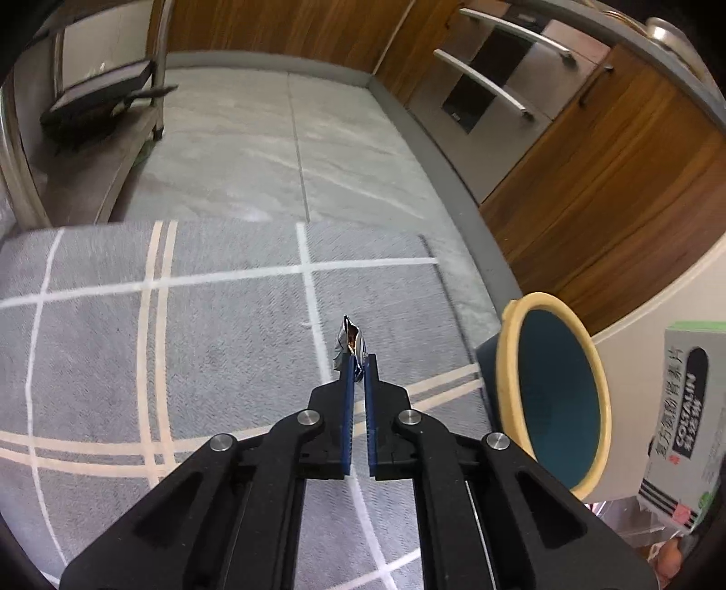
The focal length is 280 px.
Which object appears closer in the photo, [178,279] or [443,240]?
[178,279]

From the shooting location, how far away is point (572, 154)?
1.315ft

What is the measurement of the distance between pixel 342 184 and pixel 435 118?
46.1cm

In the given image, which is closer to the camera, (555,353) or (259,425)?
(259,425)

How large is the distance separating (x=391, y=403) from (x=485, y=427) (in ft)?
0.582

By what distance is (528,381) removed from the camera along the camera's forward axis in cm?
38.6

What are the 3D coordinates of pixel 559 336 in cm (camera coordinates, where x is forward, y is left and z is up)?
(32.4, -28.7, -5.5)

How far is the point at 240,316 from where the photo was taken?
0.614 feet

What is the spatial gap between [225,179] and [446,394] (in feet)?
2.005

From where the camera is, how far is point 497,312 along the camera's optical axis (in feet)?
2.115

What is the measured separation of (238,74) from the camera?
0.870 metres

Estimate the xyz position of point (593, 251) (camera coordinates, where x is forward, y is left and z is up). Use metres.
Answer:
(0.397, -0.454, 0.091)

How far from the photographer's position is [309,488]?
0.481 feet

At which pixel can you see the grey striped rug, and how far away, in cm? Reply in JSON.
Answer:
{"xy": [204, 326], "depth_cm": 17.3}

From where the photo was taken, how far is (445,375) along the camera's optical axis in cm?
22.3

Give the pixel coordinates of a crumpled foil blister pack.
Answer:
(350, 345)

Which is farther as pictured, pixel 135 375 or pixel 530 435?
pixel 530 435

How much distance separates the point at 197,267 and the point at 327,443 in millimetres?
180

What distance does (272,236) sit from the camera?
0.230 metres
